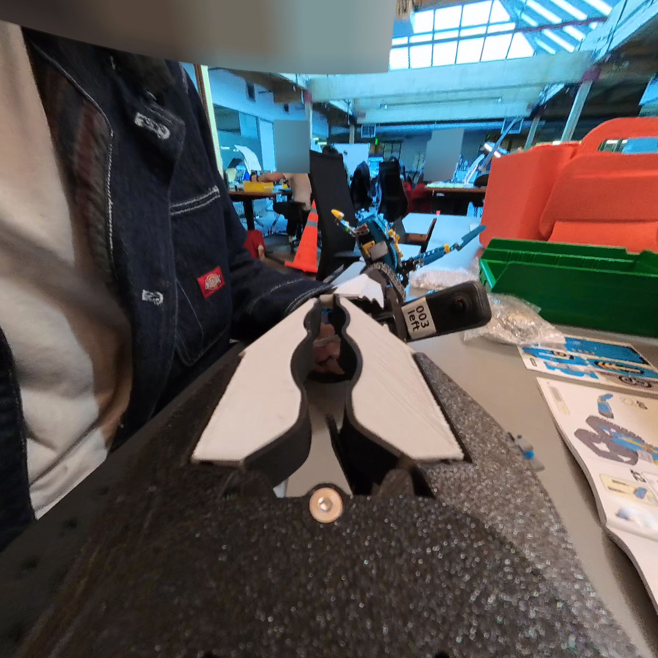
Pick the nearer of the dark denim jacket near <149, 213> and the orange case near <569, 192>. -> The dark denim jacket.
Between the point at <120, 348> and the point at <71, 552>, what's closest to the camera? -> The point at <71, 552>.
How far does the built brick model near <381, 245> lie from the point of view of this shot? -> Around 508mm.
What depth would a depth sensor at the camera report for the green bin near <569, 284>? -> Around 448mm.
Compute the norm of the vector from the orange case near <569, 192> to the instruction booklet near <605, 445>. -> Around 530mm.
What is the distance between the camera and the instruction booklet near <605, 445>? -> Around 262mm.
How far back from the lens is the point at <596, 403>? -> Around 315mm.
In this picture, how far from the camera is the point at <44, 446>? -> Around 225mm.
